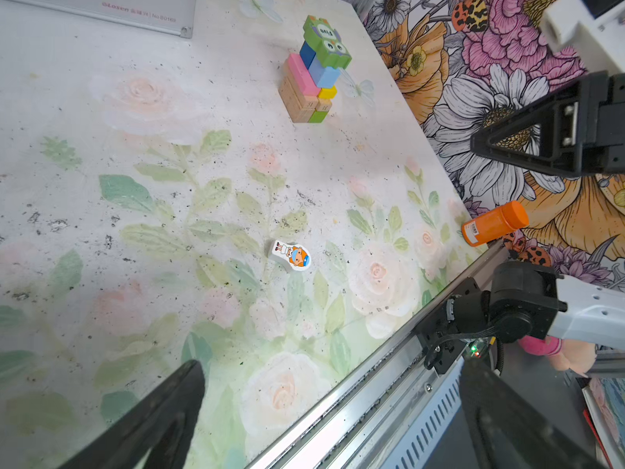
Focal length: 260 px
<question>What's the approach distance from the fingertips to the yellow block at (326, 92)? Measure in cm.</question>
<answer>38.8</answer>
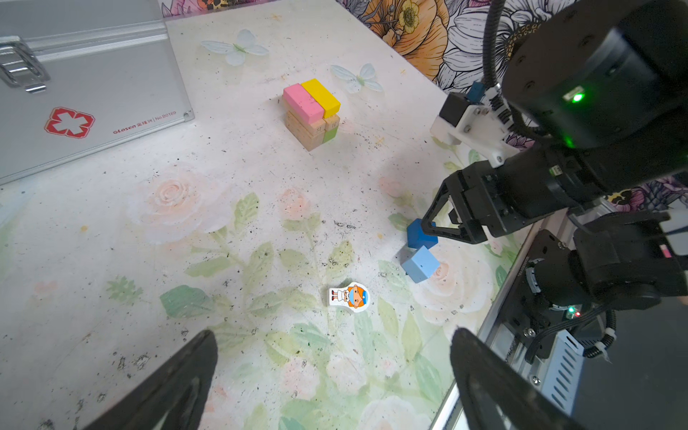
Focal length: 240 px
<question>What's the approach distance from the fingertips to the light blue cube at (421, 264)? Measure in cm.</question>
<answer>18.0</answer>
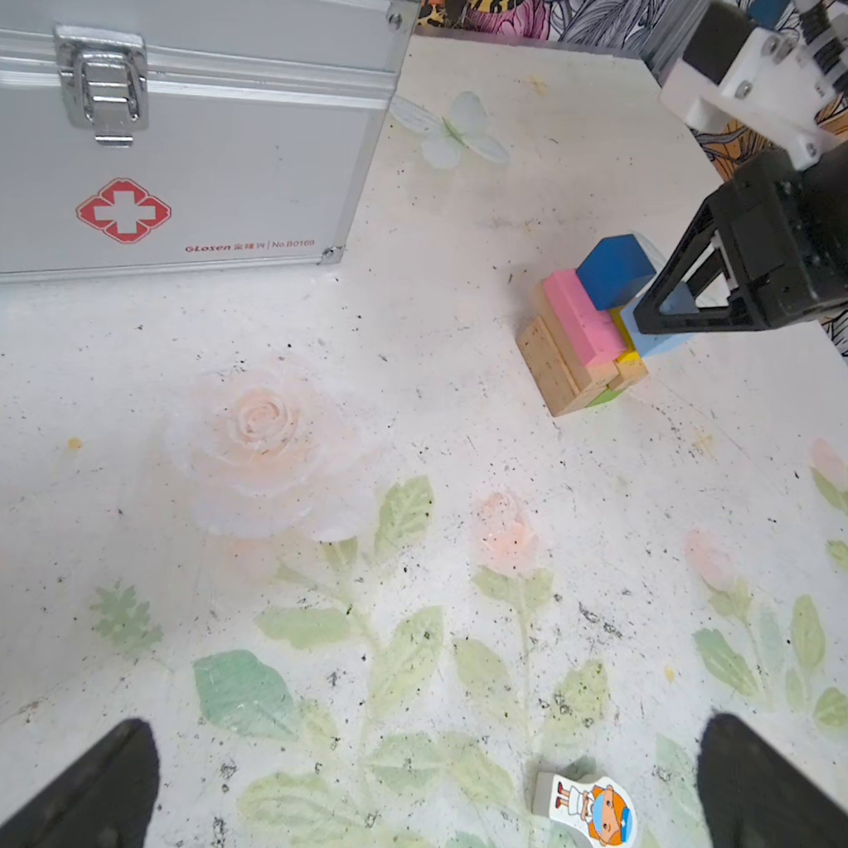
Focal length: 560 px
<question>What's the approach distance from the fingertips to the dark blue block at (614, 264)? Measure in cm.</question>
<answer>28.4</answer>
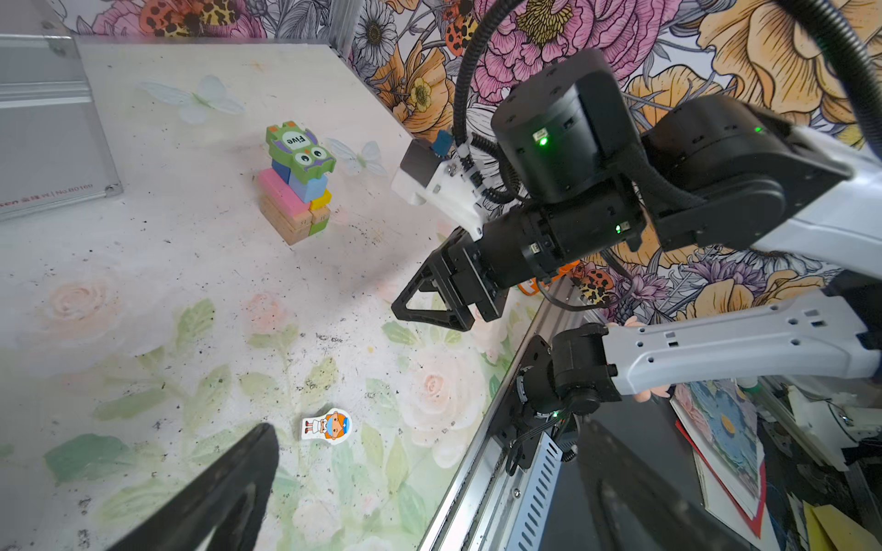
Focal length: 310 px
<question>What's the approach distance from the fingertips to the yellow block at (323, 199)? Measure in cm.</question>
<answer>33.3</answer>
